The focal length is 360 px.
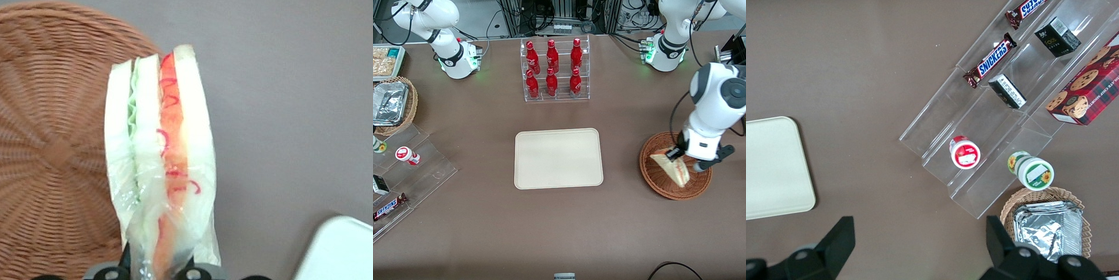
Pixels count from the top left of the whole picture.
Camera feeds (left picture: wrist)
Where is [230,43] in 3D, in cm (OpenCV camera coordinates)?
(4.9, -10.7, 39.1)

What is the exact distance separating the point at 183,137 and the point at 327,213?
1.040 feet

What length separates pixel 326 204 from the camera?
0.41 metres

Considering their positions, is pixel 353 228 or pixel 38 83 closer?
pixel 38 83

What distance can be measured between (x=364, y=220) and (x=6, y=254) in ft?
1.31

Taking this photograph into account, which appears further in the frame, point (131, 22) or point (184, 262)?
point (131, 22)

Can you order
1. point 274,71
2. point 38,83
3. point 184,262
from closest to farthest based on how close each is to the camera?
point 184,262
point 38,83
point 274,71

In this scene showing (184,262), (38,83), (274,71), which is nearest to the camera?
(184,262)

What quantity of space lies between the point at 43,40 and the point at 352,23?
0.34m

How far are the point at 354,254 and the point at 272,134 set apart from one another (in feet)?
0.57

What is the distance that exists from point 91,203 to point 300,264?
0.818 feet

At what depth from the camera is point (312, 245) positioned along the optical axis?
1.349ft

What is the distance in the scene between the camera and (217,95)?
395mm

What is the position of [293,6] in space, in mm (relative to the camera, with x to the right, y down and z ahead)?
(119, -148, 391)

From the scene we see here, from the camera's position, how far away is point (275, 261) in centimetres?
41.6

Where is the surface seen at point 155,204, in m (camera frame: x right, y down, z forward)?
(-0.012, 0.026, 0.143)

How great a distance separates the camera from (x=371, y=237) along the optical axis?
41.6 centimetres

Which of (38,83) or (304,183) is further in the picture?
(304,183)

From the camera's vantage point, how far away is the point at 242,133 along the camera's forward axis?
0.40 meters

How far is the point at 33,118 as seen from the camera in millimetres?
373

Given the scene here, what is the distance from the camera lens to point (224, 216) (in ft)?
1.34

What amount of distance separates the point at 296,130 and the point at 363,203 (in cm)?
11.8

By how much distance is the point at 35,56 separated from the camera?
0.37 m
